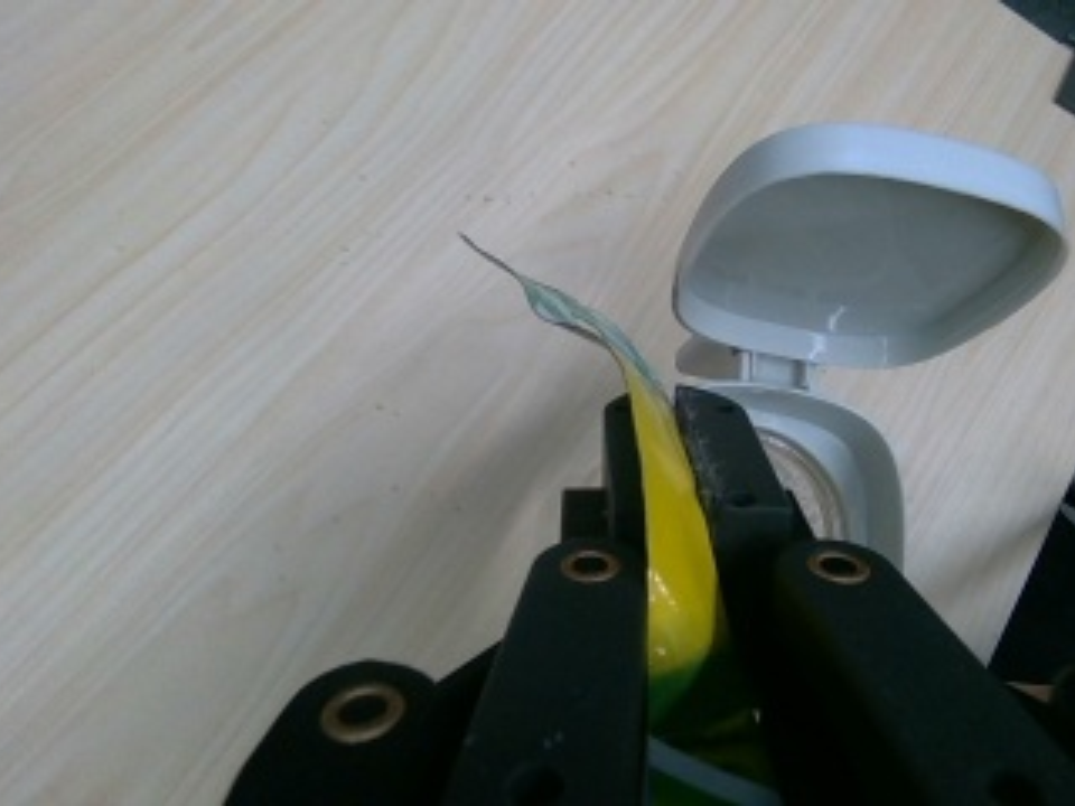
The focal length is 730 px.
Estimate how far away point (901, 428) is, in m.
0.316
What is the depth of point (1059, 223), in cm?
13.7
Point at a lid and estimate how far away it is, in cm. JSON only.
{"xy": [875, 243], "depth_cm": 15.8}
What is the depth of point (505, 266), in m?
0.301
